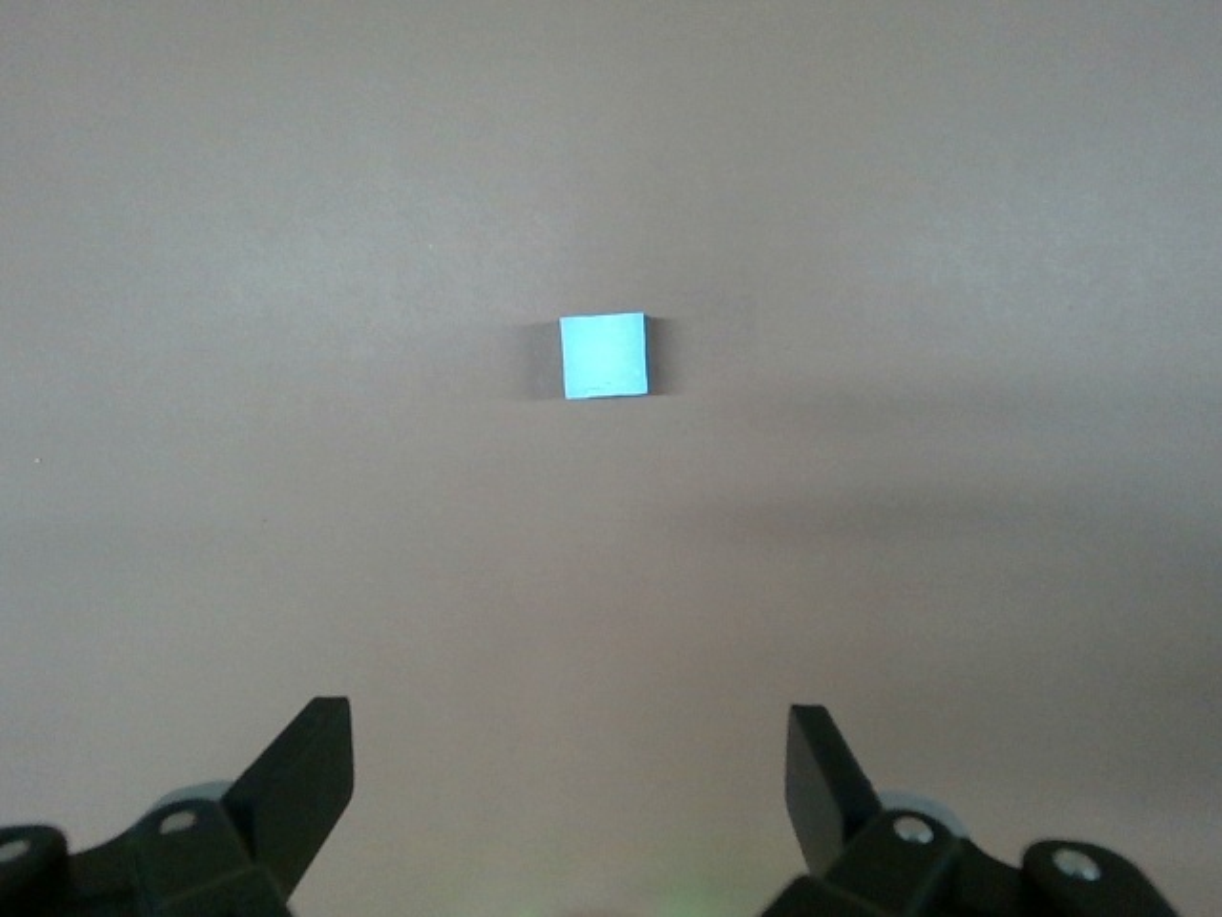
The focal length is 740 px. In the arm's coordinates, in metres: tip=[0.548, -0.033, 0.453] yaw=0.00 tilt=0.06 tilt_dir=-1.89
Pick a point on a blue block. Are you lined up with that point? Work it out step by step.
Blue block: pixel (600, 344)
Where the gripper would land: (615, 461)
Gap right in the image ≈ -0.007 m
Gap up in the image ≈ 0.095 m
Image right, in the arm's axes = (cos(yaw), sin(yaw)) = (cos(0.00), sin(0.00)) = (1.000, 0.000)
Image up, in the arm's axes = (-sin(yaw), cos(yaw)) = (0.000, 1.000)
Move = gap right * image right + gap up * image up = -0.007 * (1.000, 0.000) + 0.095 * (0.000, 1.000) = (-0.007, 0.095) m
Goal = tip + move = (0.548, -0.033) + (-0.007, 0.095) = (0.541, 0.062) m
Distance to move = sqrt((-0.007)^2 + 0.095^2) = 0.095 m
Lined up (within 0.02 m)? 0.095 >= 0.02, so no
